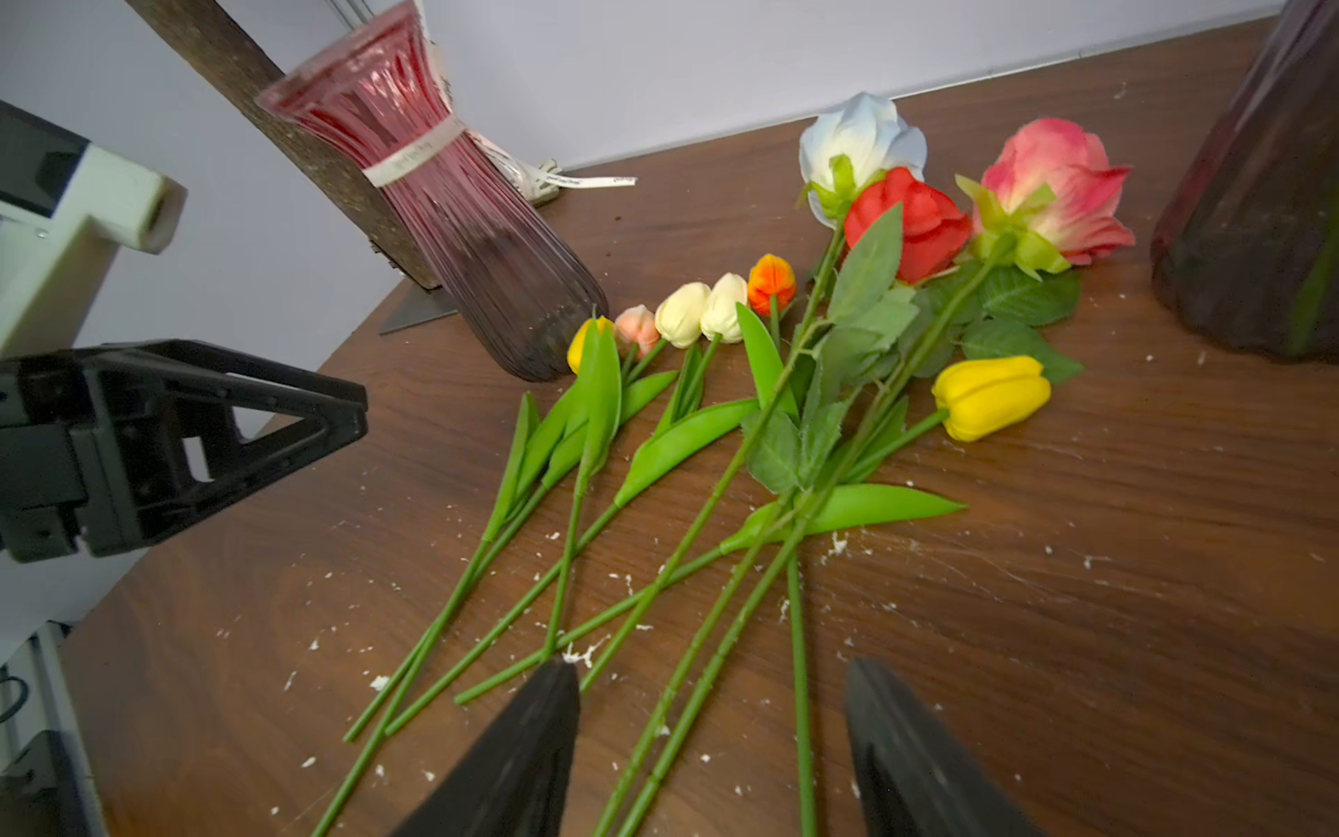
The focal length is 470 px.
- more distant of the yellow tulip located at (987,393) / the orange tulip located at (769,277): the orange tulip
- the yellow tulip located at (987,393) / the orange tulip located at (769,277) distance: 0.149 m
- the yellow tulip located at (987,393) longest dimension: 0.044 m
